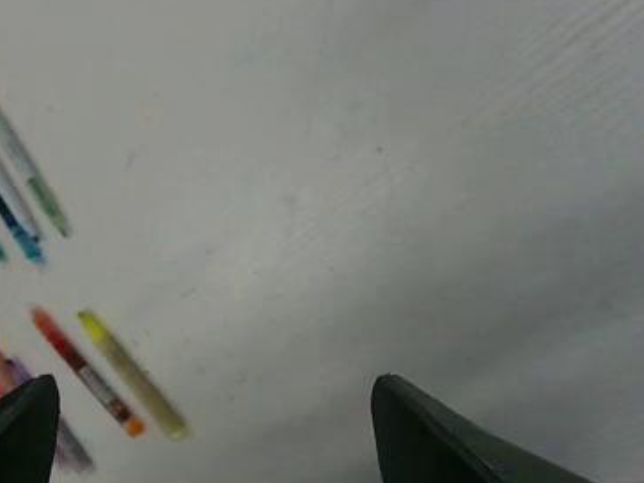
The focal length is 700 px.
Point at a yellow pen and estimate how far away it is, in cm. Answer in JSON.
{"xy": [141, 384], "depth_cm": 45.5}
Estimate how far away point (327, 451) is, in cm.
38.0
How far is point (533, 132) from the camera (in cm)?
27.7
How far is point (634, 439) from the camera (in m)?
0.28
